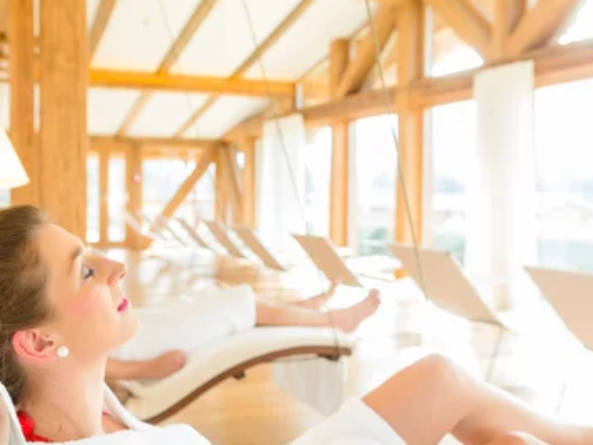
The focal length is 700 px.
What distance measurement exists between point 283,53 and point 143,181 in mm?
4611

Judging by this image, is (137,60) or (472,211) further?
(137,60)

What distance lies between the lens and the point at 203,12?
24.2ft

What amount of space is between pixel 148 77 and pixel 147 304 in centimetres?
448

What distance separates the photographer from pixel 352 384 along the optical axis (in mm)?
2831

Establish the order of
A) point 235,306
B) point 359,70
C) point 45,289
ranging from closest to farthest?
point 45,289
point 235,306
point 359,70

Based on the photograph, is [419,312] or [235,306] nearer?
[235,306]

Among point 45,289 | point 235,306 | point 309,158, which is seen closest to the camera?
point 45,289

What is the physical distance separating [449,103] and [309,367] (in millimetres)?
4832

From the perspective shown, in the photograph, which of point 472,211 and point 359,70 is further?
point 359,70

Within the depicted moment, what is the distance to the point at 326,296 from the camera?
3.04 m

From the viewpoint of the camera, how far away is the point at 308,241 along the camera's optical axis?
4666 millimetres

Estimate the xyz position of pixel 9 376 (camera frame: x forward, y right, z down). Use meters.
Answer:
(0.96, -0.41, 0.22)

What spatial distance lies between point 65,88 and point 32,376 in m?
2.85

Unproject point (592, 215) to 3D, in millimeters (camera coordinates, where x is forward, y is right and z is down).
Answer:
(5310, 2171, -55)

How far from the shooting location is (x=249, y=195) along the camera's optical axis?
1138 centimetres

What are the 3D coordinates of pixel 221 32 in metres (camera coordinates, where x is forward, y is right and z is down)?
(8.01, -0.87, -2.20)

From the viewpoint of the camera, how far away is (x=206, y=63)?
8.90 m

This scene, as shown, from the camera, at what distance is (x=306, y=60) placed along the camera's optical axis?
8923 millimetres

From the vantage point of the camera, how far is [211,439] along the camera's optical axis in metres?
2.45

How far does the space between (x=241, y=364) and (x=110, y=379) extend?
1.45ft

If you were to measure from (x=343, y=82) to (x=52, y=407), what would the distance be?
7530mm

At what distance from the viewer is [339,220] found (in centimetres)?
870
